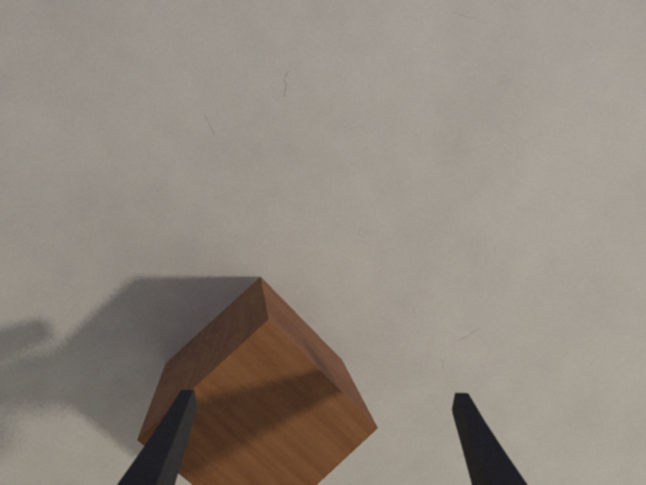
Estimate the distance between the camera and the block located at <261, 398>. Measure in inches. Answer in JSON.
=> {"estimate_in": 6.0}
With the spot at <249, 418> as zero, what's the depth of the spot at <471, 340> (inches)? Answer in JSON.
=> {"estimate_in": 3.1}
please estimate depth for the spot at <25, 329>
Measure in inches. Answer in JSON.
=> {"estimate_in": 7.5}
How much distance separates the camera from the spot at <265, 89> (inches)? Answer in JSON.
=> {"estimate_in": 7.5}
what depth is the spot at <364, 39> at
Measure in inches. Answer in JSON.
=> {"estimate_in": 7.7}
